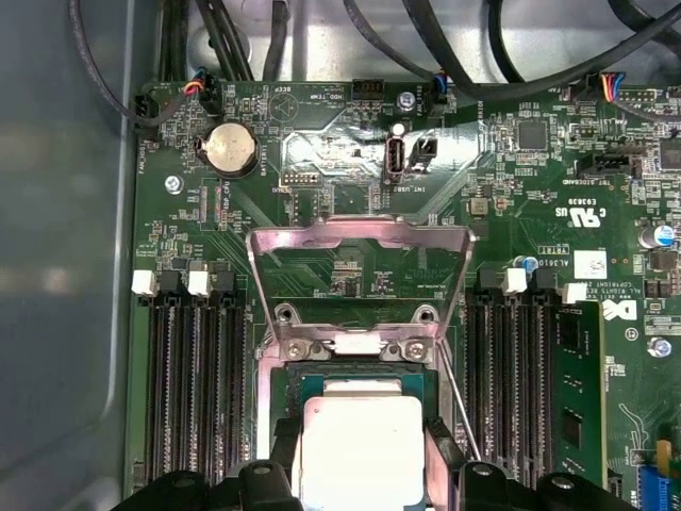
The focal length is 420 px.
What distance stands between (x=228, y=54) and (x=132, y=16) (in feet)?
0.130

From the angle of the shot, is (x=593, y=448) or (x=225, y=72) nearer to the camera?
(x=593, y=448)

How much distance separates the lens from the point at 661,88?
17.3 centimetres

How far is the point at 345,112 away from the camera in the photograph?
17.3 centimetres

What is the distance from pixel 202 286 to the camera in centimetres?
15.1

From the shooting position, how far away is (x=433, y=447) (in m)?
0.132

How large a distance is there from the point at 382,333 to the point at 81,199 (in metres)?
0.117

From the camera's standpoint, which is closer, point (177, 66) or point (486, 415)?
point (486, 415)

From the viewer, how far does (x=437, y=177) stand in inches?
6.74

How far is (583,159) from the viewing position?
6.70 inches

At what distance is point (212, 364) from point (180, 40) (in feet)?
0.478

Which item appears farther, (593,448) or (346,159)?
(346,159)

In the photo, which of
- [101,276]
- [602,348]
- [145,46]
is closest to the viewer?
[602,348]

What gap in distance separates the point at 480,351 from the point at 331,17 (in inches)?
6.27

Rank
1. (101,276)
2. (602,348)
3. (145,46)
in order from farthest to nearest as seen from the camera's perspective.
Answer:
(145,46) → (101,276) → (602,348)

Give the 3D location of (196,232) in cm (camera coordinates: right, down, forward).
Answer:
(-5.7, -1.1, 17.1)

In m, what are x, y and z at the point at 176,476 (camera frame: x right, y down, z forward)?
(-0.039, 0.052, 0.101)

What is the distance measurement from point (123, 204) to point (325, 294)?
0.087 metres

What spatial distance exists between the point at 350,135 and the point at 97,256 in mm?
106

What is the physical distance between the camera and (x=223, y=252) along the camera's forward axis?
0.170 meters

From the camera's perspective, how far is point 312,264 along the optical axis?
16.9 cm

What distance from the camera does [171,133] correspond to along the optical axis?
0.174 meters

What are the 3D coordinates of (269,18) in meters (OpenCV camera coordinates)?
(-0.032, -0.111, 0.193)
